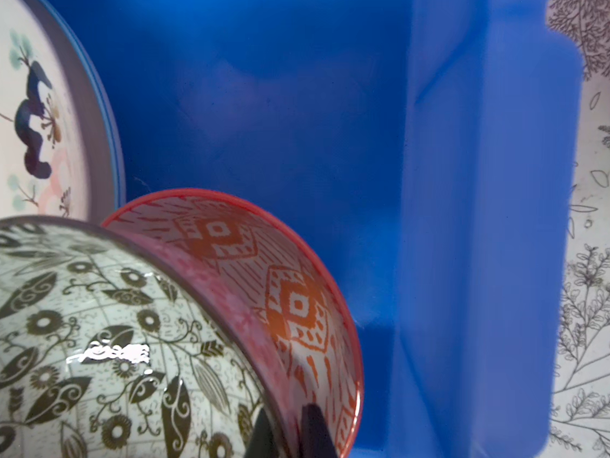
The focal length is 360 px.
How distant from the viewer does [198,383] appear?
0.14 m

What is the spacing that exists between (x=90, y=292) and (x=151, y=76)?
11.2cm

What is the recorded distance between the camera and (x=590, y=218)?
16.9 centimetres

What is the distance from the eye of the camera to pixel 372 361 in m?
0.18

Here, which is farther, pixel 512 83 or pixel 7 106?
pixel 7 106

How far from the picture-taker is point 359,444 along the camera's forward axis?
18.6cm

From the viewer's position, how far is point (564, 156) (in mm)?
78

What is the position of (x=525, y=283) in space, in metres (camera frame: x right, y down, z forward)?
(0.048, 0.011, 0.082)

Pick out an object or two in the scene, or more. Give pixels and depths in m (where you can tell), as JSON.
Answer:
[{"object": "orange bowl", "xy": [283, 286]}, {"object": "black-white bowl", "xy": [58, 383], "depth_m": 0.130}]

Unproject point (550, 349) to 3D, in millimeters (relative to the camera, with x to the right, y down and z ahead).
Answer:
(53, 24, 82)

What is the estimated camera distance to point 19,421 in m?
0.12

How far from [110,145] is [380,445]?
0.597 ft

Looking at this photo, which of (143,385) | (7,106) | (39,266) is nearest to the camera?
(39,266)

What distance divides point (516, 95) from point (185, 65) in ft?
0.52

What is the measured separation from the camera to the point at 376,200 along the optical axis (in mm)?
175

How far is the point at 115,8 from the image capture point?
184 millimetres

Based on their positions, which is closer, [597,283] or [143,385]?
[143,385]

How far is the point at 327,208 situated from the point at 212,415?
9.7cm
